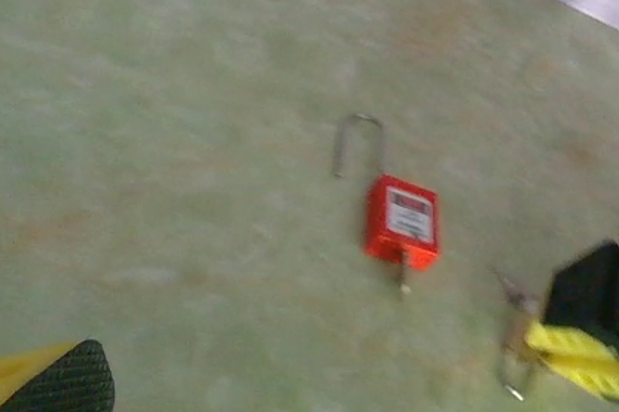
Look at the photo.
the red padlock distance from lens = 33 cm.
